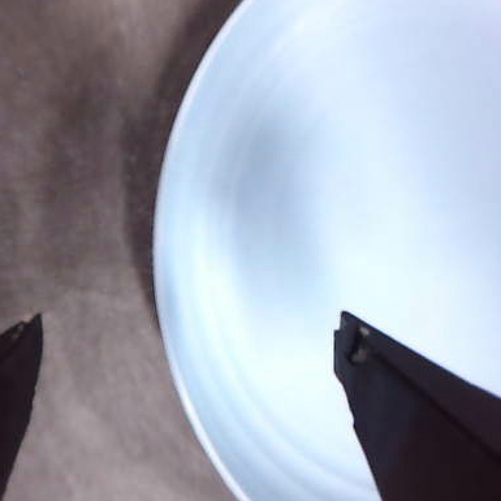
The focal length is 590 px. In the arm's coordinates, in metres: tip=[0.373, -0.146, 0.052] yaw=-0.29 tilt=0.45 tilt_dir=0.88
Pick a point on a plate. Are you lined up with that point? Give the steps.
Plate: pixel (380, 158)
Spot straight below the gripper: (174, 322)
Offset right in the picture ≈ 0.067 m
Offset up in the picture ≈ 0.046 m
Picture right, in the arm's axes = (cos(yaw), sin(yaw)) = (cos(-0.29), sin(-0.29)) = (0.958, -0.286)
Picture up, in the arm's axes = (-sin(yaw), cos(yaw)) = (0.286, 0.958)
Move = offset right × picture right + offset up × picture up = 0.067 × (0.958, -0.286) + 0.046 × (0.286, 0.958) = (0.077, 0.025) m
New position = tip + move = (0.373, -0.146) + (0.077, 0.025) = (0.450, -0.121) m
Length of the move = √(0.077² + 0.025²) = 0.081 m
Lined up (within 0.02 m)? 0.081 ≥ 0.02, so no
